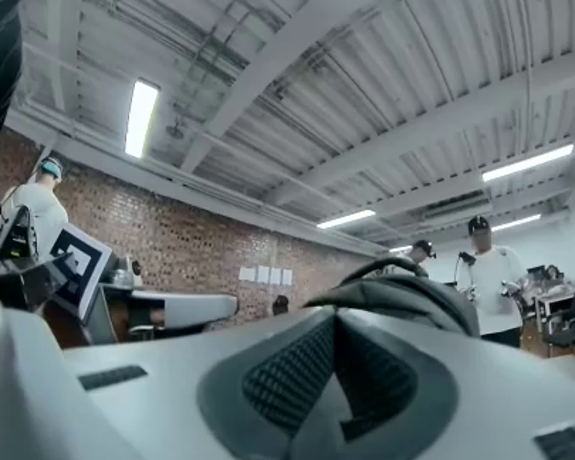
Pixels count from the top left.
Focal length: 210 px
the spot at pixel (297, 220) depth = 14.2 feet
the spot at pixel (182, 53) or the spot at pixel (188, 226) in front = the spot at pixel (182, 53)
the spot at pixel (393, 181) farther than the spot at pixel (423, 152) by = 2.6 feet
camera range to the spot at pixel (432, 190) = 10.5 feet
